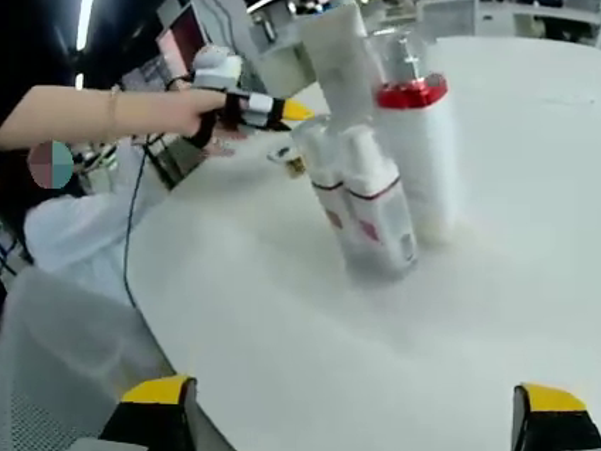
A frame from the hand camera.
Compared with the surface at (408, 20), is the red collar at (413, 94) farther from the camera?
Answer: no
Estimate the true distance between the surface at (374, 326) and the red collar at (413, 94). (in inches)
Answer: 6.1 inches
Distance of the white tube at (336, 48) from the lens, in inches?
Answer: 6.6 inches
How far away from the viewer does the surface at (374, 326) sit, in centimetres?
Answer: 19.6 centimetres
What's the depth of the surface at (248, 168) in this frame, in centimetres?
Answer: 50.7 centimetres
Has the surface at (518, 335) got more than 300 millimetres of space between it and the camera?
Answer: no
